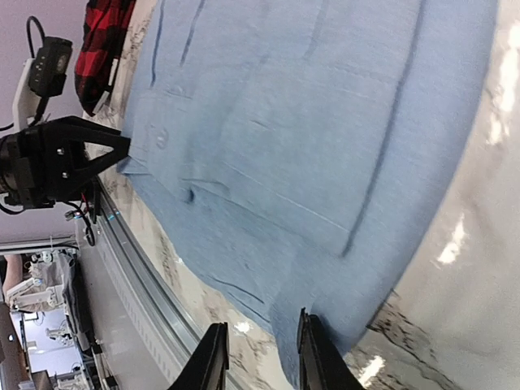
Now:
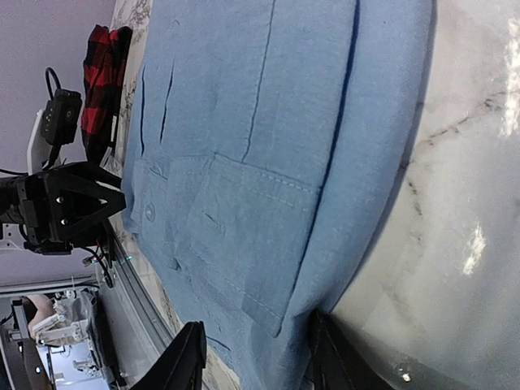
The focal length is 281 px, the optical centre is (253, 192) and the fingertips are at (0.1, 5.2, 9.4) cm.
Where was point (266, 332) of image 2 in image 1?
[327, 253]
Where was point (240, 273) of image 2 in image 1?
[296, 182]
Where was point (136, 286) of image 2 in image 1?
[124, 240]
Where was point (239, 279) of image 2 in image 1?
[294, 189]
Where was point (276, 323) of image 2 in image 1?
[344, 238]
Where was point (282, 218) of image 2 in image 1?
[358, 113]
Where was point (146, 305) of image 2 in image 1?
[135, 259]
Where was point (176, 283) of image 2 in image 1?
[185, 220]
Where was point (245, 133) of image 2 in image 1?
[309, 32]
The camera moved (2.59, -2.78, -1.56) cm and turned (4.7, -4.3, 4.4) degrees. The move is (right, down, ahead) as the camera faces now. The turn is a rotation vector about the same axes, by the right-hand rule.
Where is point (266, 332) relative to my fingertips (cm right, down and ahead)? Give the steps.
Same point in image 1: (327, 253)
Lens distortion: significant, but it mostly cancels in the depth
Without the rotation = (327, 253) rotated by (-4.7, 4.3, -4.4) degrees = (358, 272)
Shift in x = 358 - 266 = 92 px
Pixels from centre = 358 - 253 = 105 px
Depth = (focal length * move right - pixels from centre * move ahead) / shift = (281 * 2.59 - 105 * (-1.56)) / 92 = (727.79 - (-163.8)) / 92 = 891.59 / 92 = 9.7 cm
Right of the camera ≈ 0.5 cm
Down from the camera ≈ 5.3 cm
From the fingertips = (right, down, depth) - fingertips = (0.5, 5.3, 9.7) - (0.1, 5.2, 9.4) = (0.4, 0.1, 0.3) cm
Between the fingers? yes
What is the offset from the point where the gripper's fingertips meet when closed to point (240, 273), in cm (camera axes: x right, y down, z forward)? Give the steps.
Same point in image 1: (296, 182)
Lens distortion: small
Without the rotation = (296, 182) rotated by (-4.7, 4.3, -4.4) degrees = (318, 201)
Shift in x = 318 - 240 = 78 px
Pixels from centre = 318 - 253 = 65 px
Depth = (focal length * move right - pixels from centre * move ahead) / shift = (281 * 2.59 - 65 * (-1.56)) / 78 = (727.79 - (-101.4)) / 78 = 829.19 / 78 = 10.6 cm
Right of the camera = (x - centre x) * depth / focal length = (240 - 253) * 10.6 / 281 = -0.5 cm
Down from the camera = (y - centre y) * depth / focal length = (273 - 192) * 10.6 / 281 = 3.1 cm
From the fingertips = (right, down, depth) - fingertips = (-0.5, 3.1, 10.6) - (0.1, 5.2, 9.4) = (-0.6, -2.1, 1.2) cm
Between the fingers? no
